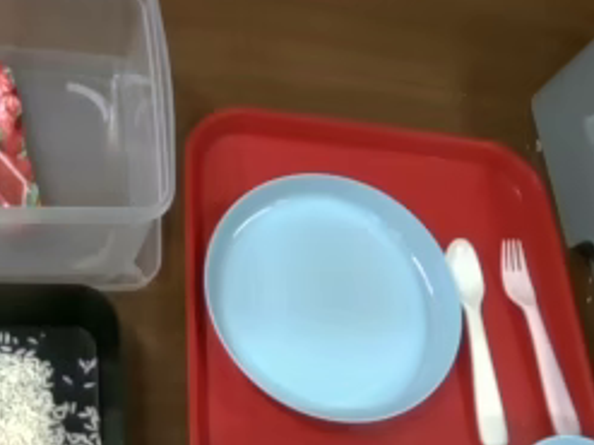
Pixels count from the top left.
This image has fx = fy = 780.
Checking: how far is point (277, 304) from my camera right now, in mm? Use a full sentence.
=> The z-distance from the camera to point (277, 304) is 527 mm.
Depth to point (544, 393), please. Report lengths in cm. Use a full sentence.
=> Point (544, 393) has a depth from the camera of 55.6 cm.
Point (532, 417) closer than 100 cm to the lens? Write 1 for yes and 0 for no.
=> 1
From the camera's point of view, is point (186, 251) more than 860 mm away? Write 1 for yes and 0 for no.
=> 0
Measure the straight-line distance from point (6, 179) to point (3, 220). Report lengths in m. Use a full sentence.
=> The estimated distance from point (3, 220) to point (6, 179) is 0.115 m.
